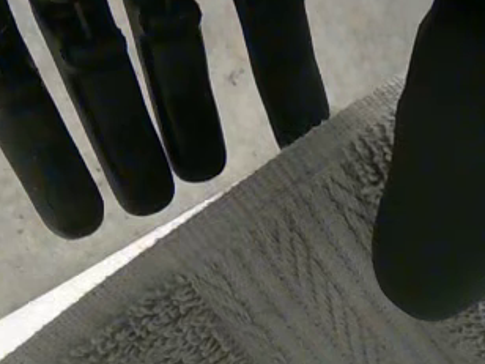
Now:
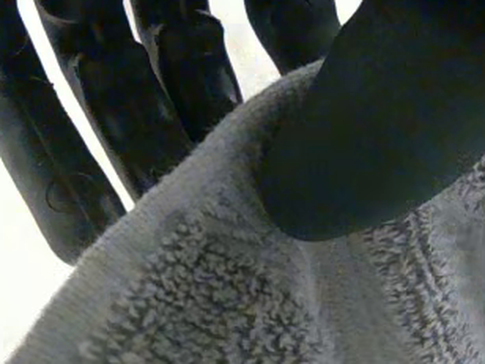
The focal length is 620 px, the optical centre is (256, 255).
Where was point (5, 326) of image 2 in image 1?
out of view
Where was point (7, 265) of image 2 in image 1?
out of view
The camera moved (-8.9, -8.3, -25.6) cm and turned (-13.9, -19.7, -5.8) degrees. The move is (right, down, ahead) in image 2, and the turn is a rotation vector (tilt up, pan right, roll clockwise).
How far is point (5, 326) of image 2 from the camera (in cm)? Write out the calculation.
In image 1: out of view, so can't triangulate
Depth by eye ≈ 65.7 cm
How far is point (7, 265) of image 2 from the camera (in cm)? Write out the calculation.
In image 1: out of view, so can't triangulate
Depth by eye ≈ 64.6 cm
